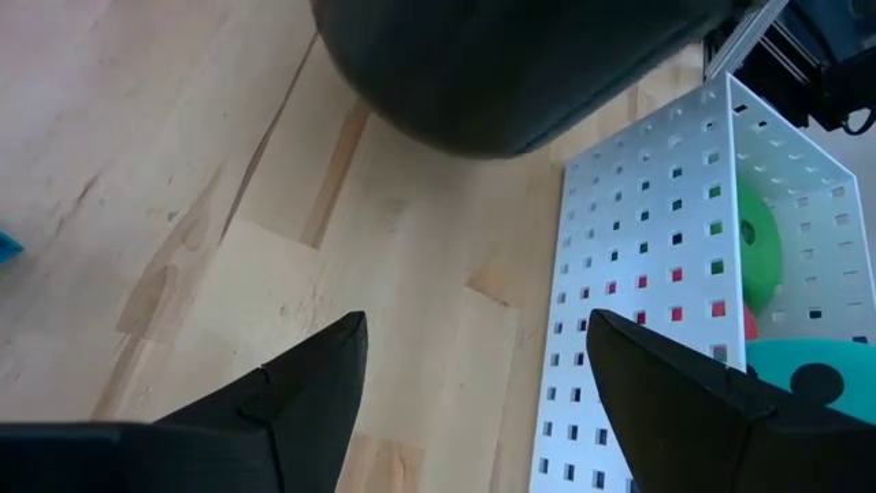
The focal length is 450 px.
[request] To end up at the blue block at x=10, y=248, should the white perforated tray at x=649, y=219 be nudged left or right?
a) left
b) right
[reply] a)
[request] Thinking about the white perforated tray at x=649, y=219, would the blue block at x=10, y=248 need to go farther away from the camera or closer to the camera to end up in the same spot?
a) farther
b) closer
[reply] a)
